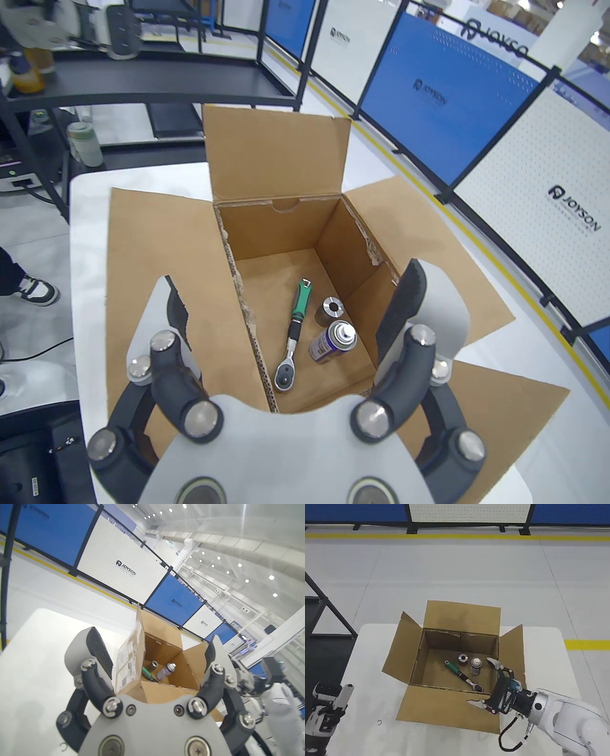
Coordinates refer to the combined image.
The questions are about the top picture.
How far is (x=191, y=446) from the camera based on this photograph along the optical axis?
5.2 cm

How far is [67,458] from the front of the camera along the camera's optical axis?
18.67 inches

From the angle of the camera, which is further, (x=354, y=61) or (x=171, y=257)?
(x=354, y=61)

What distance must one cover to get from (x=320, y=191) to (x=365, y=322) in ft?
0.79

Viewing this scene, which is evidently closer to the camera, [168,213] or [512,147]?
[168,213]

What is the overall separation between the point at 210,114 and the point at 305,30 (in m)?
3.64

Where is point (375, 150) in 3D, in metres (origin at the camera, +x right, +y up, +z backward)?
(0.886, 1.110, -2.446)

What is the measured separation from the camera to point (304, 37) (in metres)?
2.80

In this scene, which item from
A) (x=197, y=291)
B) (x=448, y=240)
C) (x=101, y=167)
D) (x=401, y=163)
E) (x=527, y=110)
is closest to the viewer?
(x=197, y=291)

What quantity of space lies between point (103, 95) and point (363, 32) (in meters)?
2.94

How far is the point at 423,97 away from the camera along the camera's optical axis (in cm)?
209.6

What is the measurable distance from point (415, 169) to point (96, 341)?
111.06 inches

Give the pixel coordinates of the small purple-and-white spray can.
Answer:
[332,342]

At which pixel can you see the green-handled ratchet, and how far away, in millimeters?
(293, 329), 389 millimeters

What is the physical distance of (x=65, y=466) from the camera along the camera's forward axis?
1.519 feet

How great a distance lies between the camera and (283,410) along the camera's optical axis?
338 millimetres

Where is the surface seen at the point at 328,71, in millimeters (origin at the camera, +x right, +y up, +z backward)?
(457, 2336, -2847)

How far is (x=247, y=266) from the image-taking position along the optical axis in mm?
463

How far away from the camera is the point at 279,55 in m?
3.25
